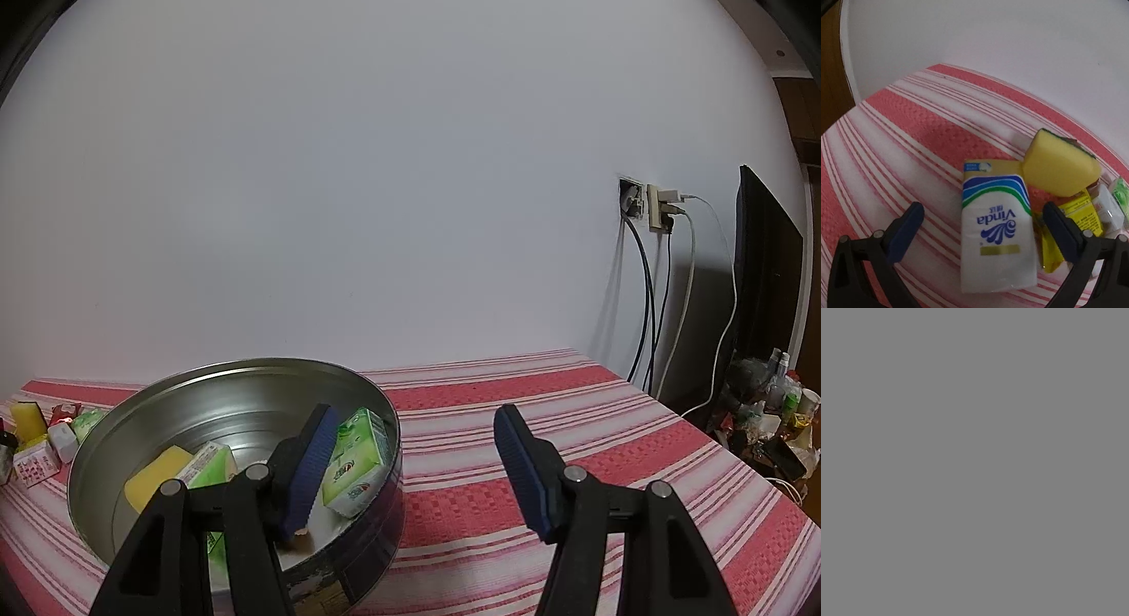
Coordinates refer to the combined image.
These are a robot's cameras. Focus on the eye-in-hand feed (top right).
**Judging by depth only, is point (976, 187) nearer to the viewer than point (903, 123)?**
Yes

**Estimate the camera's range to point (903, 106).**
223 millimeters

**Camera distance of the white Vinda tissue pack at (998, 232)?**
88 millimeters

